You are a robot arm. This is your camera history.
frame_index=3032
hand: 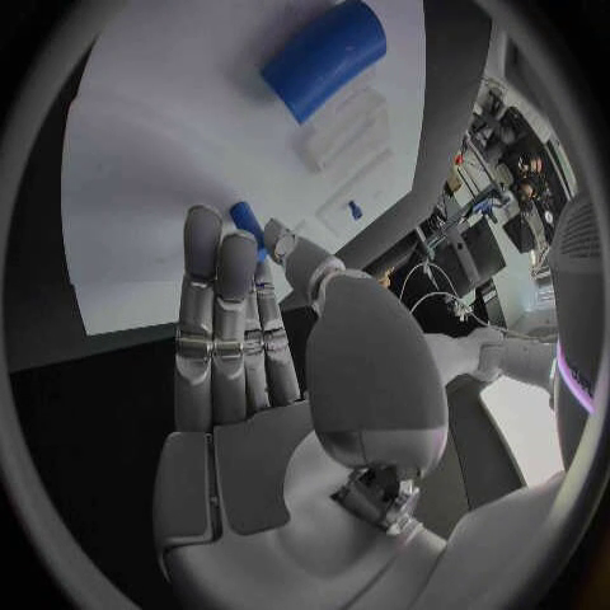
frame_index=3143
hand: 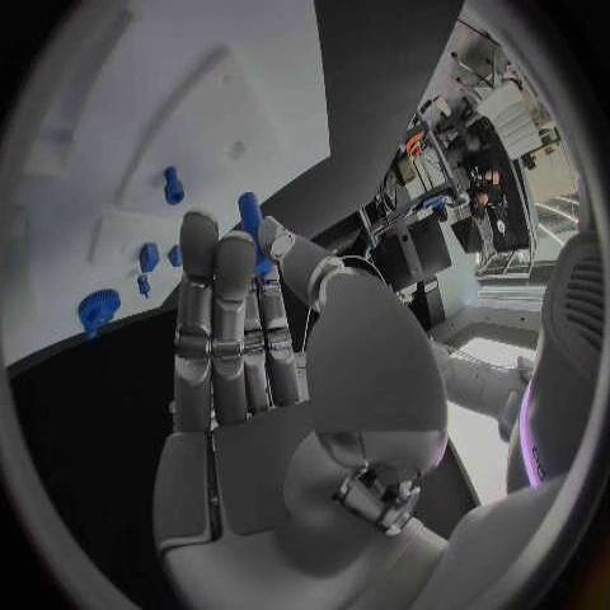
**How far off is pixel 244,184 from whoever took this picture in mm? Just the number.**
161

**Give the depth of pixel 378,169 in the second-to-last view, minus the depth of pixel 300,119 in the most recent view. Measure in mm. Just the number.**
54

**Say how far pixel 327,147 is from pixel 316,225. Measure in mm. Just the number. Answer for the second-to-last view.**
103

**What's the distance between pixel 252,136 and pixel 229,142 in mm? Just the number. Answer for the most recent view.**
20

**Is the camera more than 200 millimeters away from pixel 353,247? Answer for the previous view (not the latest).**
yes

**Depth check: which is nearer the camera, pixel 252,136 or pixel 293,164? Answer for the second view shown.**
pixel 252,136

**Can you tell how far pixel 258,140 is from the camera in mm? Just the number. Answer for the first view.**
95

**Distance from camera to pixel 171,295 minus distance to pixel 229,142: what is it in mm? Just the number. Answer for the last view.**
194

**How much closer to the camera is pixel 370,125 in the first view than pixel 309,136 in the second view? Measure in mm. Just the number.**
29

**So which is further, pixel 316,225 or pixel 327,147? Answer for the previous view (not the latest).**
pixel 316,225

